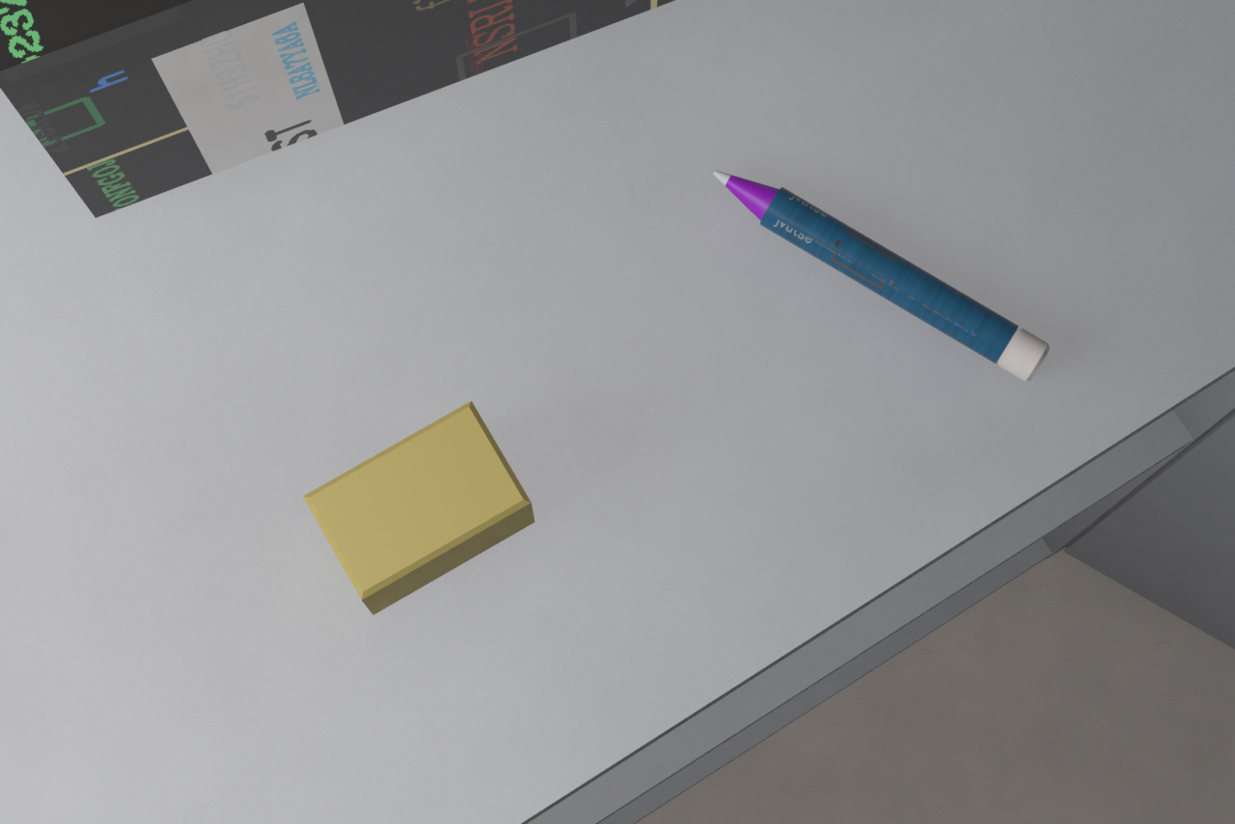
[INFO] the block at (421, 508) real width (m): 0.044
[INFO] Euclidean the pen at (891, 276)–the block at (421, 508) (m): 0.128
